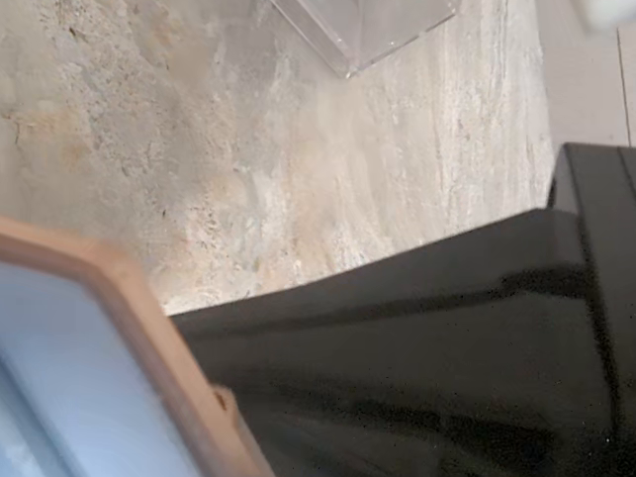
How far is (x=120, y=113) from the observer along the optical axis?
0.168 m

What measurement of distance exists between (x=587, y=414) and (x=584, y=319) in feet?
0.049

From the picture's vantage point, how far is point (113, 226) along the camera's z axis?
165 mm

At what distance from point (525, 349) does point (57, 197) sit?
4.09 inches

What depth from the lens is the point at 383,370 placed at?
109mm

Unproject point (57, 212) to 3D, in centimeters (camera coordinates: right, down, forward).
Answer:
(-6.3, -0.6, 14.9)

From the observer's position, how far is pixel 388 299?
0.119 m

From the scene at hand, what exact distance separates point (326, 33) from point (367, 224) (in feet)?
0.254

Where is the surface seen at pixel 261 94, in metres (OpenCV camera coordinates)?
(-0.021, -0.046, 0.226)

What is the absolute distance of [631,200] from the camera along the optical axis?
0.122m

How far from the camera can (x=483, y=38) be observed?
44.1 centimetres

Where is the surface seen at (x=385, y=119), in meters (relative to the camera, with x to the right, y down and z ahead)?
(0.027, -0.051, 0.311)

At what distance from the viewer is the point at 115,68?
166 mm

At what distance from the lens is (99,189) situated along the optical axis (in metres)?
0.161

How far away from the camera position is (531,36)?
0.549m
